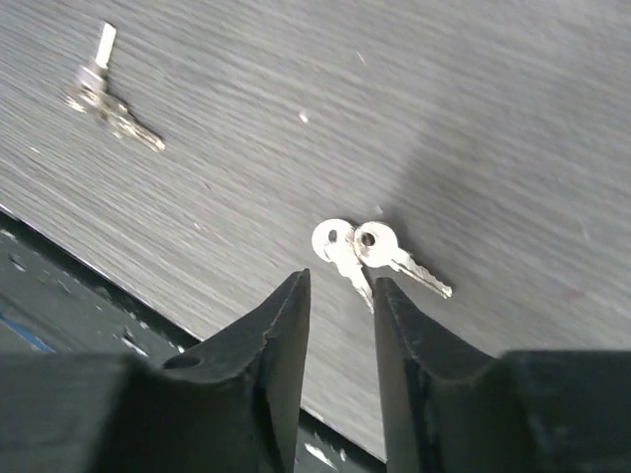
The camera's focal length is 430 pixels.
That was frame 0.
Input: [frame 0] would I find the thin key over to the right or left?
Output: Left
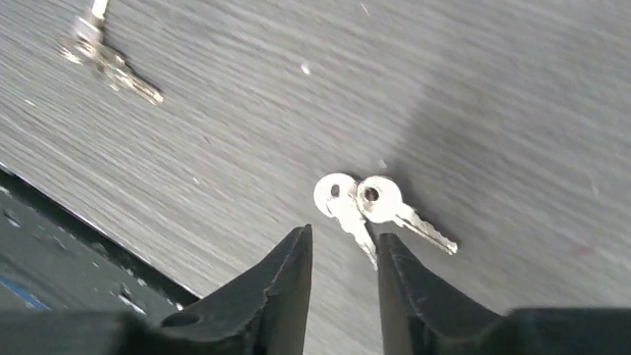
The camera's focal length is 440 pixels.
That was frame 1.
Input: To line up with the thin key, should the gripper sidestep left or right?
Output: Left
